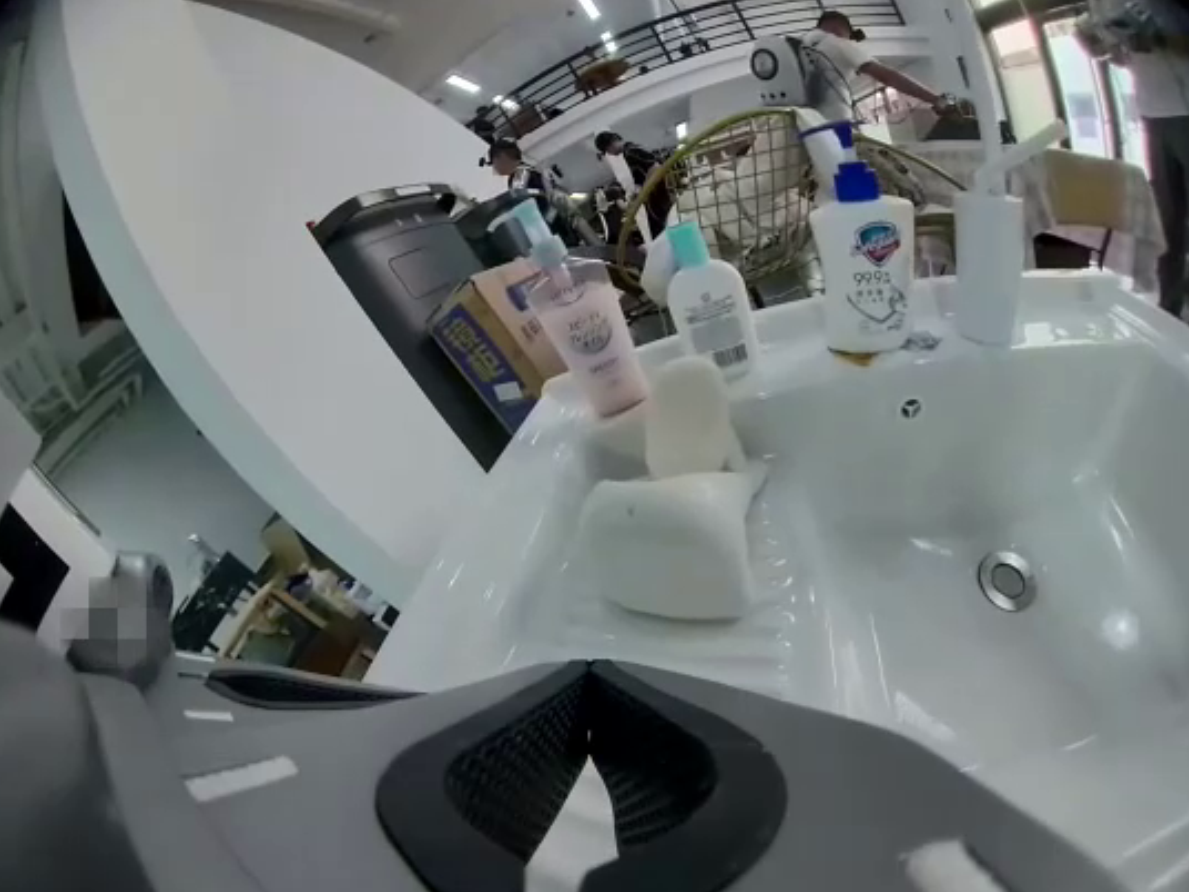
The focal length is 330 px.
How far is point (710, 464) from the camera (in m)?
0.215
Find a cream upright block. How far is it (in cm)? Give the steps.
Location: (688, 418)
Endpoints: (643, 420), (729, 409)
Size in pixels = sqrt((729 - 643)^2 + (420 - 409)^2) = 87 px
Actual size: about 6.1 cm
Depth = focal length * actual size / size in pixels = 330 * 6.1 / 87 = 23.1 cm
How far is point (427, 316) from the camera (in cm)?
75.2
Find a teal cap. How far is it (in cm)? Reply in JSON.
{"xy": [686, 245], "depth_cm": 21.0}
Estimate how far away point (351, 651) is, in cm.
98.2
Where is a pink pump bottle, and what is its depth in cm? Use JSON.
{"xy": [600, 340], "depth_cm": 27.2}
